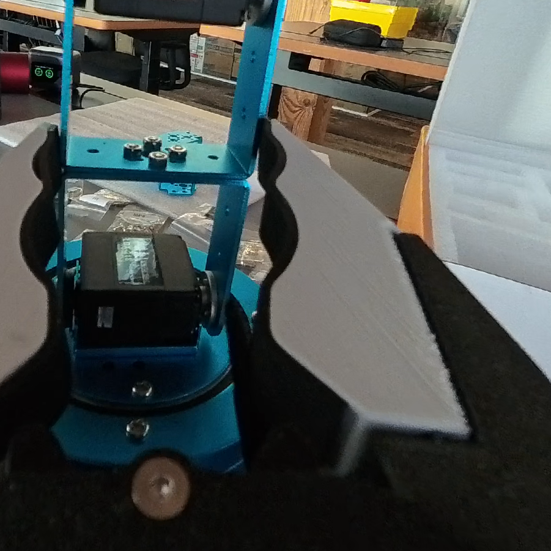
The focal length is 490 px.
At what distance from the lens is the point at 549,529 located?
66 millimetres

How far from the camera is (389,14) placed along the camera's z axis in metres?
1.487

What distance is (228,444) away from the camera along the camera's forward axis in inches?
6.14

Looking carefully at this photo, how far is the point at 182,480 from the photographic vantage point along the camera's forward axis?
58 mm

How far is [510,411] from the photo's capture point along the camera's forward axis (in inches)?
2.97

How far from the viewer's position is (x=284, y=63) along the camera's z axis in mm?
1308

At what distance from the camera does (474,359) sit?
0.264ft

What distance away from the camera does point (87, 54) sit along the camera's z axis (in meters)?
2.322
